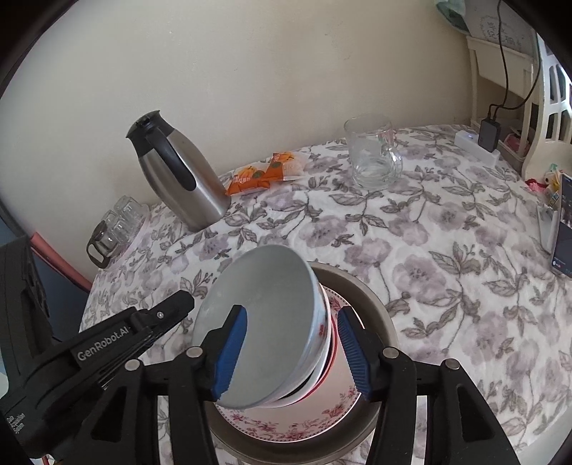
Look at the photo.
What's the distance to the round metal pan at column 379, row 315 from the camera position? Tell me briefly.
Maybe 0.19 m.
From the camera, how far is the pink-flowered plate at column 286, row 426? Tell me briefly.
Maybe 0.17 m.
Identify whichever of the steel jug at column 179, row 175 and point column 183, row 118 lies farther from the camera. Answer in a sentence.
Point column 183, row 118 is farther.
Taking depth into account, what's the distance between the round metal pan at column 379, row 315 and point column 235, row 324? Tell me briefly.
About 0.15 m apart.
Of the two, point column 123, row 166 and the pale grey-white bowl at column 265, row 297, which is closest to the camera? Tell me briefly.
the pale grey-white bowl at column 265, row 297
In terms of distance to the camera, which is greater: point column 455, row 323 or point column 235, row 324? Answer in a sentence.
It would be point column 455, row 323.
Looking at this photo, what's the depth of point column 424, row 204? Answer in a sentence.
Its depth is about 0.30 m.
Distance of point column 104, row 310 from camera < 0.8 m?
yes
